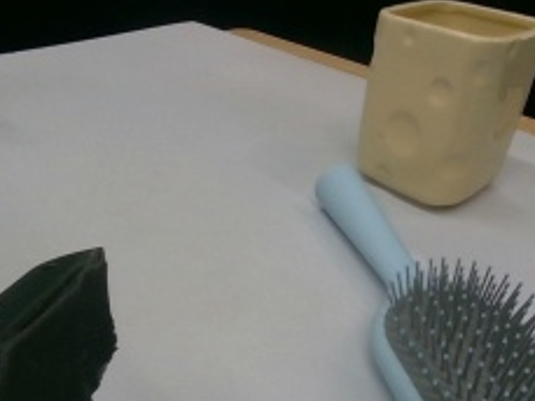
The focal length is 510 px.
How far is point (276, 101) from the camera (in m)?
0.472
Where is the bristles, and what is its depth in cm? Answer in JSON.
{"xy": [491, 392], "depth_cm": 18.6}
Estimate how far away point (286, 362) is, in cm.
22.5
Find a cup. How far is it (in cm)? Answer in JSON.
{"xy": [452, 99], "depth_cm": 28.4}
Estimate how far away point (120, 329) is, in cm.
23.6
